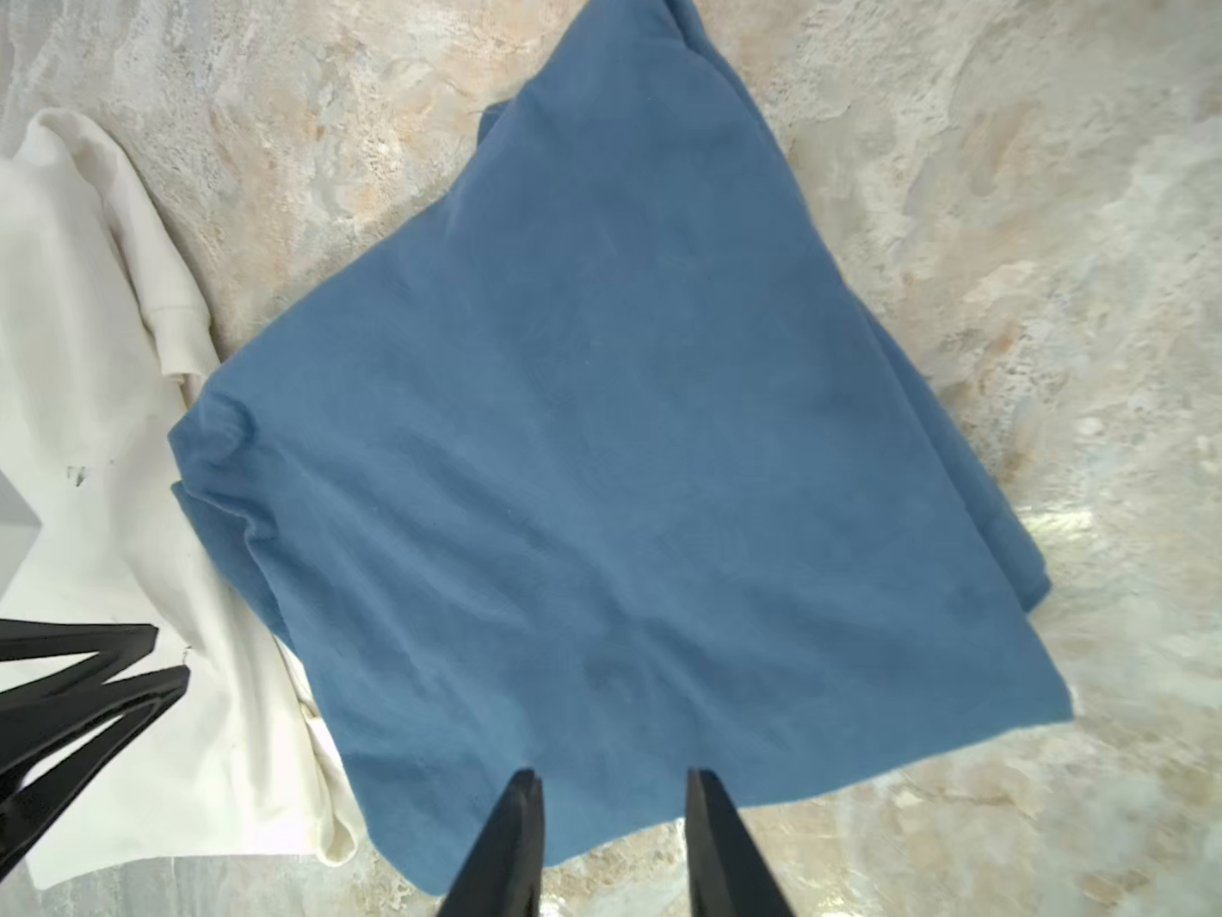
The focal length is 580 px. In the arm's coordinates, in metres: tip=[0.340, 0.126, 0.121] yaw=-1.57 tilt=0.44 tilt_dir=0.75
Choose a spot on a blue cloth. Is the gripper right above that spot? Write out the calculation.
Blue cloth: at (610, 517)
Where the gripper would land: (724, 600)
Gap right in the image ≈ -0.036 m
Gap up in the image ≈ 0.023 m
Image right, in the arm's axes = (cos(yaw), sin(yaw)) = (cos(-1.57), sin(-1.57)) = (0.001, -1.000)
Image up, in the arm's axes = (-sin(yaw), cos(yaw)) = (1.000, 0.001)
Move = gap right × image right + gap up × image up = -0.036 × (0.001, -1.000) + 0.023 × (1.000, 0.001) = (0.023, 0.036) m
Target = tip + move = (0.340, 0.126) + (0.023, 0.036) = (0.363, 0.162) m
Distance to move = √(0.023² + 0.036²) = 0.043 m
Lined up (within 0.02 m)? 0.043 ≥ 0.02, so no
